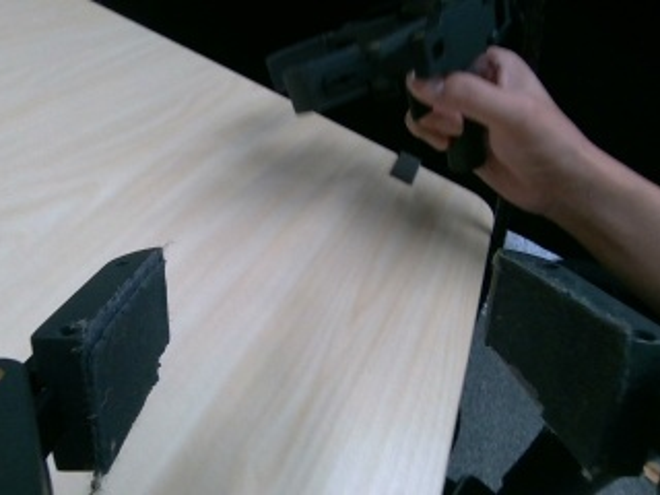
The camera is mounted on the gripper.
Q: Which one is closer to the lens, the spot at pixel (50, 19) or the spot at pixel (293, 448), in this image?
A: the spot at pixel (293, 448)
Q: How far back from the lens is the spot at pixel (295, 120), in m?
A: approximately 0.381 meters
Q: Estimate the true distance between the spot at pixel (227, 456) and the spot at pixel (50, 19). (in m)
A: approximately 0.397 meters
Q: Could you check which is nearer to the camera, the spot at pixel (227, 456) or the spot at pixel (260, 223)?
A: the spot at pixel (227, 456)
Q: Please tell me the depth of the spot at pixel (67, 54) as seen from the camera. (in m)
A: approximately 0.337 meters
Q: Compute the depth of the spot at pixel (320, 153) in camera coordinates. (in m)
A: approximately 0.355 meters
